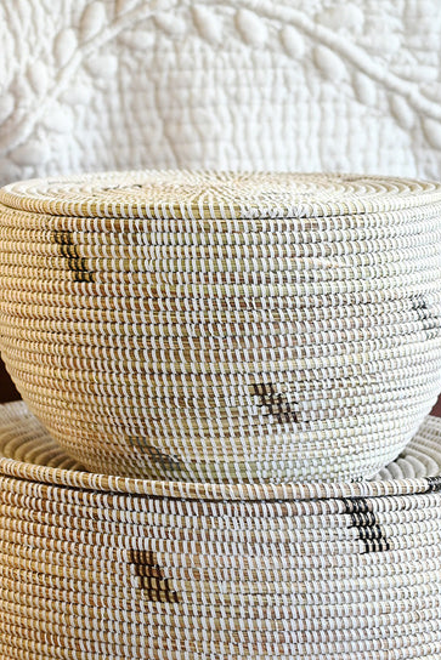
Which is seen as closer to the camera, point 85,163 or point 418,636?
point 418,636

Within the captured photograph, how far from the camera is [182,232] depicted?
0.85 m

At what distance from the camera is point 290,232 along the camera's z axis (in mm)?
855

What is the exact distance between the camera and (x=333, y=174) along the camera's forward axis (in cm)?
110

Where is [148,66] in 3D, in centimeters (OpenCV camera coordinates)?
(-6, -24, 117)

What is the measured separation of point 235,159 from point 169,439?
1.20 feet

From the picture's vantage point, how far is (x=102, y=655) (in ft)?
2.86

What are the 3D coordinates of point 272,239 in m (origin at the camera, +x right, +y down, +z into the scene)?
(0.03, -0.06, 0.85)

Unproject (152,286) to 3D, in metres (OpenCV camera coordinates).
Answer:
(-0.04, -0.03, 0.86)

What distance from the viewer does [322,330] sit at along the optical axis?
2.84ft

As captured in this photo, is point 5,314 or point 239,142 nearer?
point 5,314

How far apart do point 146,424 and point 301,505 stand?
0.39 feet

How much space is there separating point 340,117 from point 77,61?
0.80 feet

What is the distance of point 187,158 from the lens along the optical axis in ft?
3.85

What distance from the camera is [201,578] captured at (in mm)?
852

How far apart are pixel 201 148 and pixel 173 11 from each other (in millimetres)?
125

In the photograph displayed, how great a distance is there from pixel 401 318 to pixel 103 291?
0.67 feet

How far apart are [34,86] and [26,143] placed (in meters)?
0.05

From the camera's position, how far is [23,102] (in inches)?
45.3

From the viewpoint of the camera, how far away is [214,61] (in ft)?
3.85
